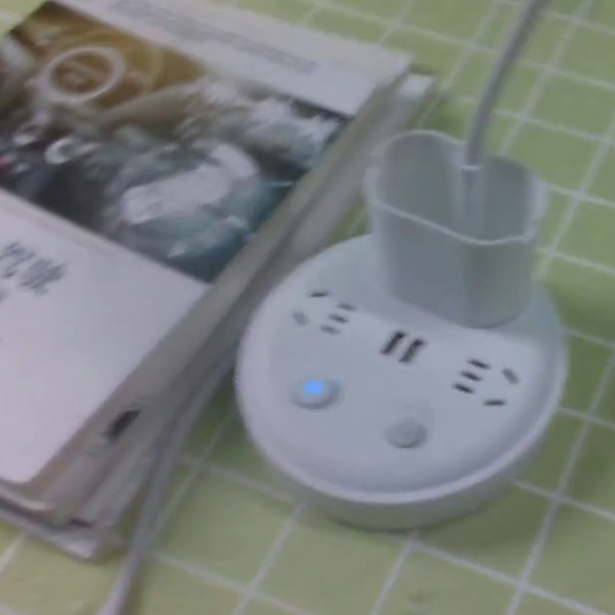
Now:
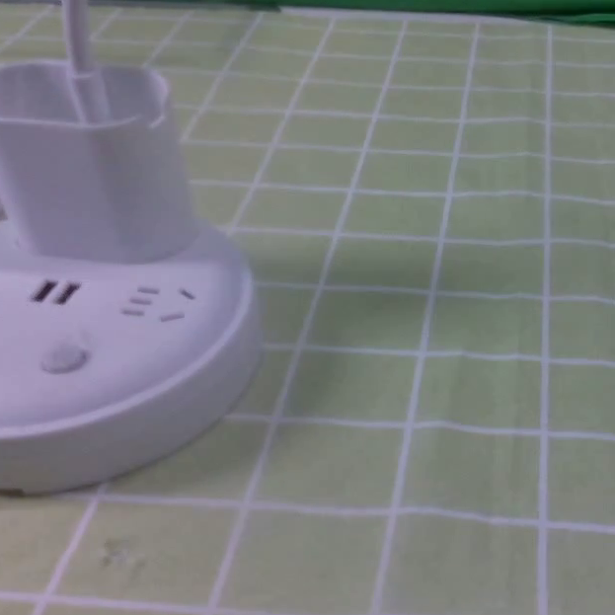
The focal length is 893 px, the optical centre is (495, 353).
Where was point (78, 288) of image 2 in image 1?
[422, 346]
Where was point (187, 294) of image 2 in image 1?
[509, 376]
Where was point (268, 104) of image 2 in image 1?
[607, 76]
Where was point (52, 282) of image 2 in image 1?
[402, 333]
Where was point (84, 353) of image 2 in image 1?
[421, 430]
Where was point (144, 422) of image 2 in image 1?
[457, 499]
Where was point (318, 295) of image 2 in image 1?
out of view
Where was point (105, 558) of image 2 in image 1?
[411, 605]
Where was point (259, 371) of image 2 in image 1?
[551, 438]
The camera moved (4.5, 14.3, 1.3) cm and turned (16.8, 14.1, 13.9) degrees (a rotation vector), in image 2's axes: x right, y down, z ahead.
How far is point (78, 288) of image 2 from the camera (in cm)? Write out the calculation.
In image 1: (422, 346)
Lens distortion: small
With the camera's turn undone = (422, 346) rotated by (-16.8, -14.1, -13.9) degrees = (218, 669)
Parallax in y = 669 - 288 = 381 px
Pixels from centre = 669 - 353 = 316 px
Depth = (focal length * move down - pixels from centre * move ahead) / parallax = (893 * 14.3 - 316 * 1.3) / 381 = (12769.9 - 410.8) / 381 = 12359.1 / 381 = 32.4 cm
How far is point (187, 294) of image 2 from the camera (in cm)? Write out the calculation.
In image 1: (509, 376)
Lens distortion: small
With the camera's turn undone = (509, 376) rotated by (-16.8, -14.1, -13.9) degrees = (320, 675)
Parallax in y = 675 - 294 = 381 px
Pixels from centre = 675 - 353 = 322 px
Depth = (focal length * move down - pixels from centre * move ahead) / parallax = (893 * 14.3 - 322 * 1.3) / 381 = (12769.9 - 418.6) / 381 = 12351.3 / 381 = 32.4 cm
